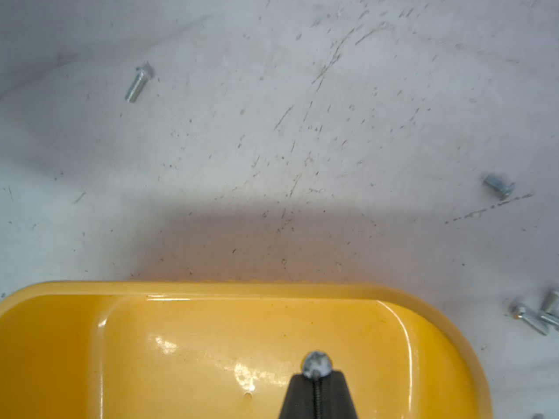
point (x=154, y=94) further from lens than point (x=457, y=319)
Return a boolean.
true
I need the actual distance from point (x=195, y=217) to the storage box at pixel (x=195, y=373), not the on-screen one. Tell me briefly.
Around 99 mm, point to point.
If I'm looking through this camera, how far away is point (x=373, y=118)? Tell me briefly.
Around 187 mm.
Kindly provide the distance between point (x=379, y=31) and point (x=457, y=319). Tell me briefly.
178 mm or so.
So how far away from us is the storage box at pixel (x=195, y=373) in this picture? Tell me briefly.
204 mm.
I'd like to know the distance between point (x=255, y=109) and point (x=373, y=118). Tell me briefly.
Looks like 78 mm.
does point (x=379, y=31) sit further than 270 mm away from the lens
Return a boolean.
false
